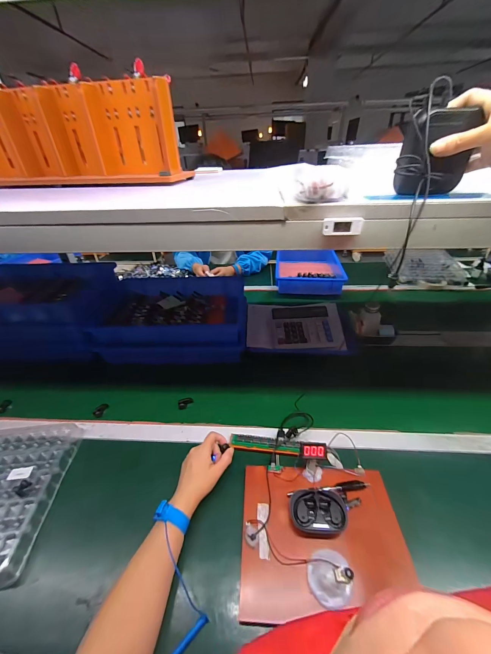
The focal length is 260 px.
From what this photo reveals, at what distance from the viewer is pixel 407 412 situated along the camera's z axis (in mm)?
868

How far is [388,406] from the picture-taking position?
90.9 cm

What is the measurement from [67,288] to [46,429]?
18.61 inches

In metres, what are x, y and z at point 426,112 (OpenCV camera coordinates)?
(0.211, -0.250, 0.297)

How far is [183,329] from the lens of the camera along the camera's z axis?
0.813 metres

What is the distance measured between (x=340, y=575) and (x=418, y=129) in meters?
0.588

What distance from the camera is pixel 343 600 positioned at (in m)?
0.338

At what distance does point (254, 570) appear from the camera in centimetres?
37.0

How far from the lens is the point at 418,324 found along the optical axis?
3.630 ft

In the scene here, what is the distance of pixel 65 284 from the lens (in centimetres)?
84.5

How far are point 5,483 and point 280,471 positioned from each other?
1.636ft

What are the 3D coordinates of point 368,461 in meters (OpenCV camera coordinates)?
(0.257, 0.282, 0.535)

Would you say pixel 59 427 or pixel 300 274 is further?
pixel 300 274

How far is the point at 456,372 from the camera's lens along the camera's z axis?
75.2 centimetres

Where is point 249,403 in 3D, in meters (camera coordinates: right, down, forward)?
(0.016, 0.308, 1.030)

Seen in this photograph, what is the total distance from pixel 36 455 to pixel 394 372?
3.334 feet

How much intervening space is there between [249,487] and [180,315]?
518 mm

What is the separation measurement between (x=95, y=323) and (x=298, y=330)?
0.597m

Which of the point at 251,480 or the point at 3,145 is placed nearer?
the point at 251,480

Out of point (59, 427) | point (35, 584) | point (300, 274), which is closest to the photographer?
point (35, 584)

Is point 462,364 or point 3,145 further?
point 462,364

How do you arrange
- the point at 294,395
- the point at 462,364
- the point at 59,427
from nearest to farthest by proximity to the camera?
the point at 59,427 → the point at 462,364 → the point at 294,395

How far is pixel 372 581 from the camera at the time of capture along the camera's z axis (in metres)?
0.356
